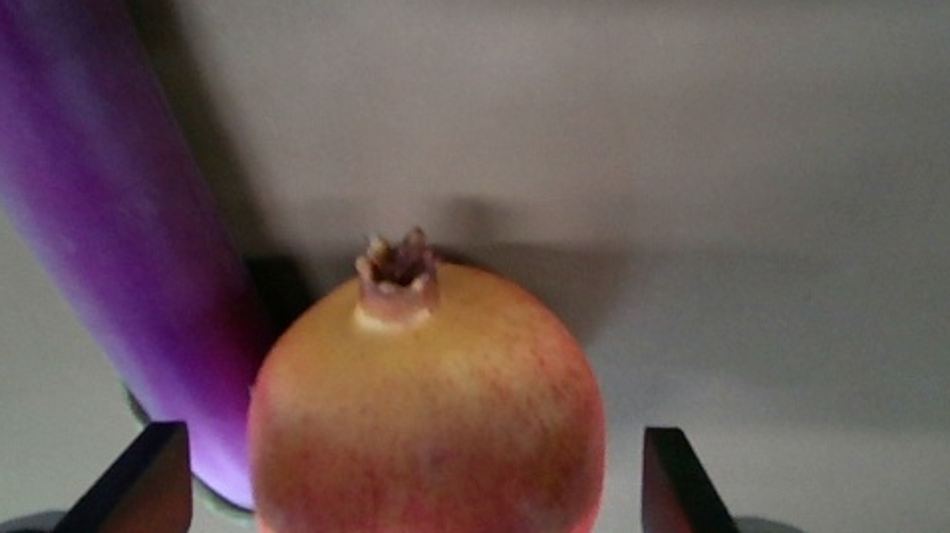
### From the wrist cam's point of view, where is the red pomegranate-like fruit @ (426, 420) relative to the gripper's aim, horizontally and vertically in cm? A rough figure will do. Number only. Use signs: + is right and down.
[+0, -2]

